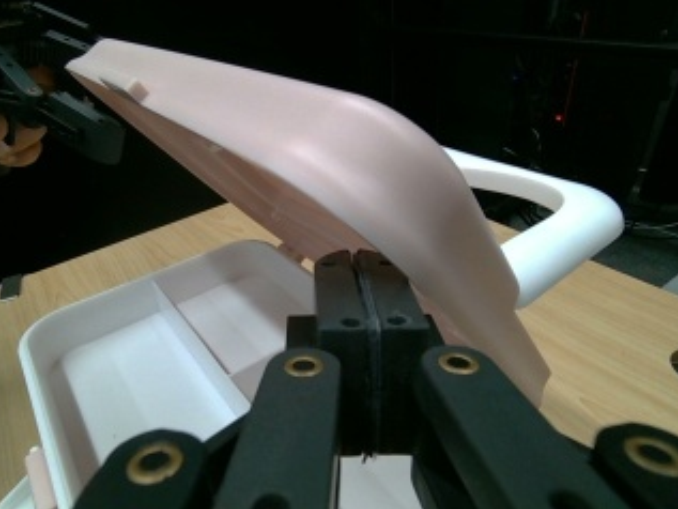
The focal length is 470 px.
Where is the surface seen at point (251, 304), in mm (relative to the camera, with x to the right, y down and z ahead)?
(-57, 33, 300)

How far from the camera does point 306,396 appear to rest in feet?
0.204

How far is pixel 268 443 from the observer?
5.4 cm

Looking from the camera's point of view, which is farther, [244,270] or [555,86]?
[555,86]

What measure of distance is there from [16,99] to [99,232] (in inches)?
29.75

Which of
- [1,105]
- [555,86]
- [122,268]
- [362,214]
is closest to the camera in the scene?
[362,214]

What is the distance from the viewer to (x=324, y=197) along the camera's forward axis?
81mm

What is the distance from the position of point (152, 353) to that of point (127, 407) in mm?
38

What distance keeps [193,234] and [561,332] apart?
43.8cm

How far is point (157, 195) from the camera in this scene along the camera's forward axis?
97.3 centimetres

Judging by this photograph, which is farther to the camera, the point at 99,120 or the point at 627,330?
the point at 627,330

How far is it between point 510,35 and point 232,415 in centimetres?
125.8

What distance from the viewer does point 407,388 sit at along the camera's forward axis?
0.261 ft

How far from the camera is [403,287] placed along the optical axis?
9.3 centimetres

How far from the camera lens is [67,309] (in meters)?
0.261

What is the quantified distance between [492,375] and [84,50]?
30.8cm

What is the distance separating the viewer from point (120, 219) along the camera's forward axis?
3.080ft

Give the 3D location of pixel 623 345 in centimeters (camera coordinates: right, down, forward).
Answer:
(24.2, 7.8, 40.7)

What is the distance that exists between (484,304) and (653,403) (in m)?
0.341

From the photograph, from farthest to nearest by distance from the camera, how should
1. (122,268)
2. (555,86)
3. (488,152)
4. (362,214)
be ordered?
(488,152) → (555,86) → (122,268) → (362,214)

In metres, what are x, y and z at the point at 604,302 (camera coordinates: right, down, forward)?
(0.252, 0.046, 0.454)

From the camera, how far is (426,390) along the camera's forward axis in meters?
0.067

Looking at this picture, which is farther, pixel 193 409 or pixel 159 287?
pixel 159 287
